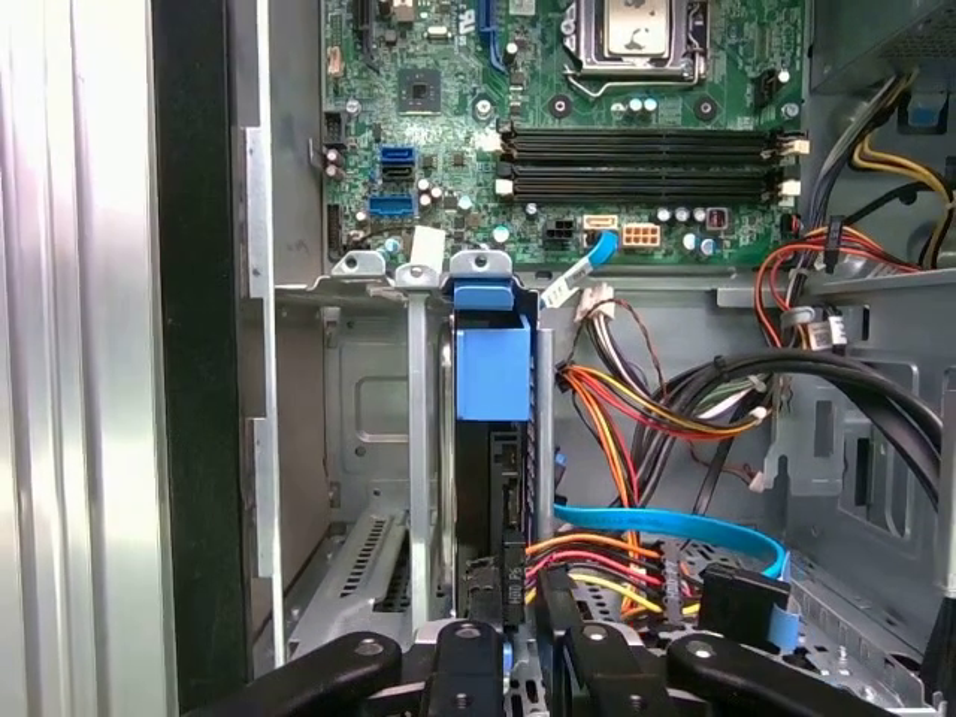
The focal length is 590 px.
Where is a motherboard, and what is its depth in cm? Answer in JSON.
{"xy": [526, 127], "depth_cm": 30.2}
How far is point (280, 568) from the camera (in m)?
0.16
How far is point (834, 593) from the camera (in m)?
0.27
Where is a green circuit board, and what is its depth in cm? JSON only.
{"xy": [377, 103], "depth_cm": 30.0}
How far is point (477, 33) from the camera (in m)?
0.30
